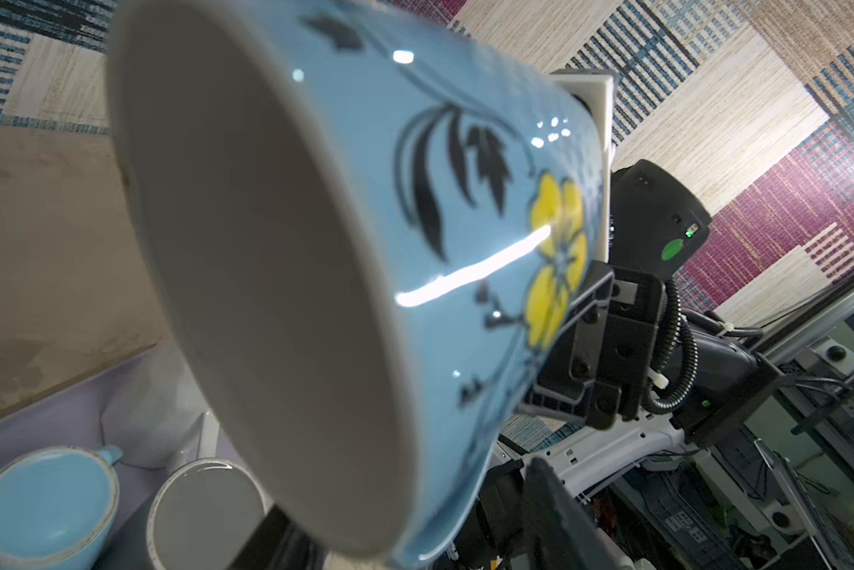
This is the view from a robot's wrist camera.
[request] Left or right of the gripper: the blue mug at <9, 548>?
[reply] With respect to the fingers, the blue mug at <9, 548> is located on the left.
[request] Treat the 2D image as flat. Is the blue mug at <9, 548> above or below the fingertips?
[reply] In the 2D image, the blue mug at <9, 548> is below the fingertips.
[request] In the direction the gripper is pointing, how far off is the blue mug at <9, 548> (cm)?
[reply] The forward offset of the blue mug at <9, 548> from the gripper's fingertips along the gripper's pointing direction is 4.5 centimetres.
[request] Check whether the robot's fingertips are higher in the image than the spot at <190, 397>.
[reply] No.
